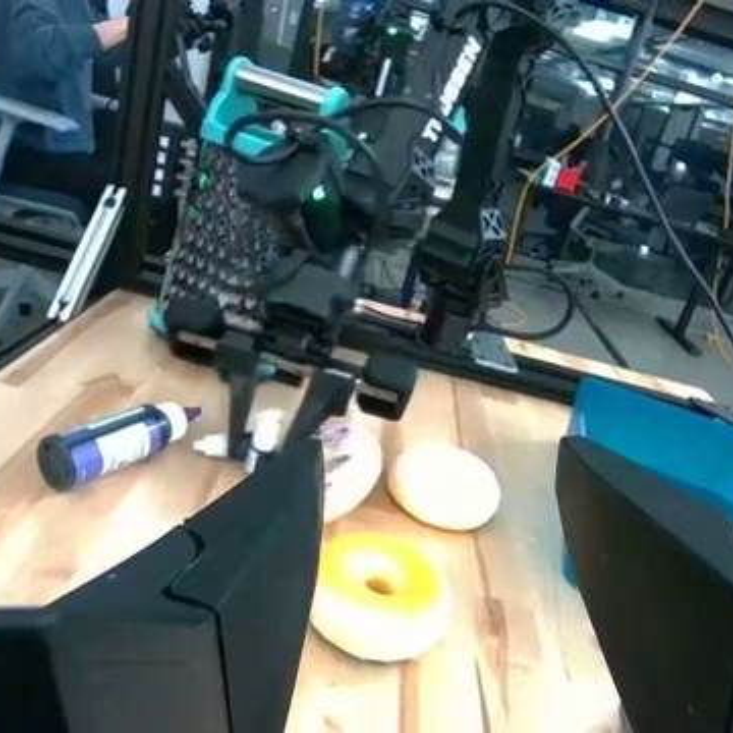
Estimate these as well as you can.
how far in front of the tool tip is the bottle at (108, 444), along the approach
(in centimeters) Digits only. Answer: 26.6
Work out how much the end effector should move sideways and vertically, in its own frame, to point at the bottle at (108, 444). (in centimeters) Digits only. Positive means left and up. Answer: [18.6, -13.5]
